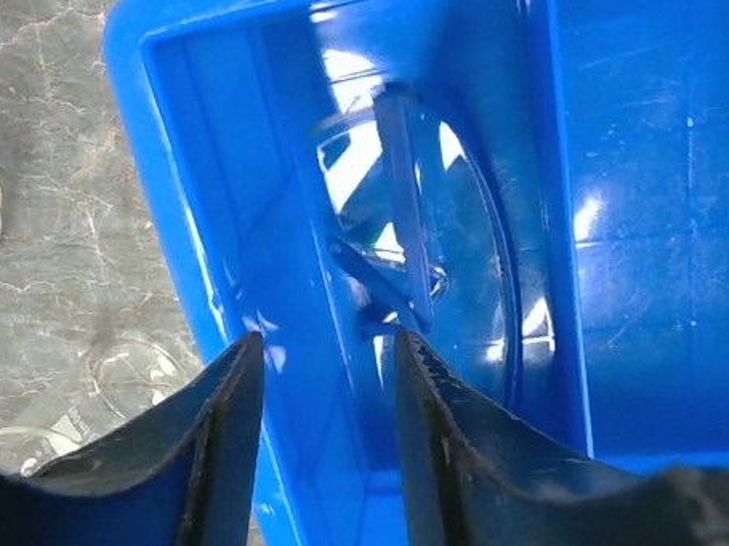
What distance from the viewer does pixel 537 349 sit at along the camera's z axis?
0.227m

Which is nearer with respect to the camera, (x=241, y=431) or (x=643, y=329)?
(x=241, y=431)

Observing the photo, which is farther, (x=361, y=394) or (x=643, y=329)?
(x=361, y=394)

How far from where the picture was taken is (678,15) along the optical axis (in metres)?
0.180

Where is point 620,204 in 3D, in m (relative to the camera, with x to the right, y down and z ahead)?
(0.082, -0.022, 0.204)

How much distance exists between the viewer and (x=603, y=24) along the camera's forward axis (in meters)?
0.183

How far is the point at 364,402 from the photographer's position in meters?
0.245

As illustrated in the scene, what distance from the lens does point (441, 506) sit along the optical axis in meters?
0.084

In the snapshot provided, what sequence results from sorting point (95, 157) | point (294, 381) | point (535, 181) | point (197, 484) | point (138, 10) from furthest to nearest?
point (95, 157), point (535, 181), point (294, 381), point (138, 10), point (197, 484)

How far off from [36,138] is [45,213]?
3.0 centimetres

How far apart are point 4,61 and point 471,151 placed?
0.169 meters

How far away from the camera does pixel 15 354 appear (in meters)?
0.271

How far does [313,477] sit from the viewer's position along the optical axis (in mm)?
187

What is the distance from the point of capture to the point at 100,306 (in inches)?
10.01

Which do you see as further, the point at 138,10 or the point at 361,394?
the point at 361,394

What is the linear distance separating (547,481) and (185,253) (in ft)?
0.327

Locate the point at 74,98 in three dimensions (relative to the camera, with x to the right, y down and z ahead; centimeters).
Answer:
(-10.5, -6.3, 22.0)

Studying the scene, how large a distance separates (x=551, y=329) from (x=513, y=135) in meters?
0.070

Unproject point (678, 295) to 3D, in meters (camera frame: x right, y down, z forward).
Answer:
(0.105, 0.007, 0.214)

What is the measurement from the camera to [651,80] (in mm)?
188

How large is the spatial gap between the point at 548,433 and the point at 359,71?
14.8 cm

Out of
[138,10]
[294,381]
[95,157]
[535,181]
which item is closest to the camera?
[138,10]

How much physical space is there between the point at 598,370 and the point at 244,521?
0.155 m
